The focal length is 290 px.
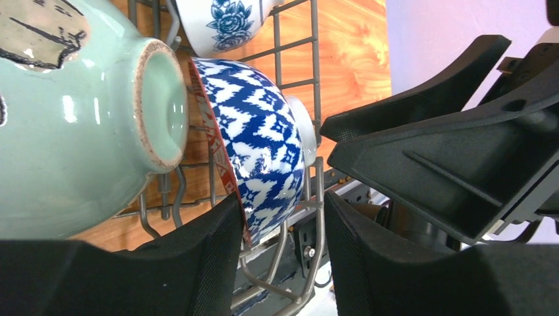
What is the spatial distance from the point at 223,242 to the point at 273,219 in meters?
0.052

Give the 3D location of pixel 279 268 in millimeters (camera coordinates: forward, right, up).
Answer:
(304, -6, -116)

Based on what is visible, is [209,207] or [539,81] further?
[209,207]

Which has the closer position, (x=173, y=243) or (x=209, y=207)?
(x=173, y=243)

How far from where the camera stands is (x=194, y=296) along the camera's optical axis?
0.225ft

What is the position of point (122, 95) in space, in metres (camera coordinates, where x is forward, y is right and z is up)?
(0.091, -0.052, 0.021)

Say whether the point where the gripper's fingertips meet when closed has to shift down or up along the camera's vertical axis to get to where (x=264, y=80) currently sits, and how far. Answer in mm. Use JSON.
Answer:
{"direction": "up", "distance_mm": 61}

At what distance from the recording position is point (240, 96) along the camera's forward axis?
0.436ft

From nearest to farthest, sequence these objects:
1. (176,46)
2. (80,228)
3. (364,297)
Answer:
(364,297) < (80,228) < (176,46)

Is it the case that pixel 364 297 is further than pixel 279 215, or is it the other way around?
pixel 279 215

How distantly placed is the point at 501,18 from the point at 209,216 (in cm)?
59.8

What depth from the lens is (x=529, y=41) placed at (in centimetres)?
45.7

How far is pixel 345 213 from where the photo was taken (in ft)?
0.357

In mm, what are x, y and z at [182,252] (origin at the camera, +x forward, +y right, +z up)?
(68, -24, -22)

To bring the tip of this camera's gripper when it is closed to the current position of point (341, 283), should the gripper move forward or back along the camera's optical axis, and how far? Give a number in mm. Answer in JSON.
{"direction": "back", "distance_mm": 49}

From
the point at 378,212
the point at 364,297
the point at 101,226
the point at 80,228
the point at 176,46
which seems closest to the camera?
the point at 364,297

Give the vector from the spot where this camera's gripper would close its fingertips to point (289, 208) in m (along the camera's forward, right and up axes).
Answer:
(0.004, 0.003, -0.007)

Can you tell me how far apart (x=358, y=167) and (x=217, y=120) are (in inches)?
2.80

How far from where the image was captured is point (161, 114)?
117 mm

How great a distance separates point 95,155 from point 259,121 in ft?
0.218

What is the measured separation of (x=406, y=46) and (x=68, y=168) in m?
0.623

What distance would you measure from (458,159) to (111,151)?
0.483 feet

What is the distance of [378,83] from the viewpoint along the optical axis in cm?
52.0

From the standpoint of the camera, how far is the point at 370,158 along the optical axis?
0.139m

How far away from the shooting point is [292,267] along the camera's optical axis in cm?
32.2

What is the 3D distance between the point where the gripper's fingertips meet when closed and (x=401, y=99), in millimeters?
96

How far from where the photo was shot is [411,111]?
17.9 cm
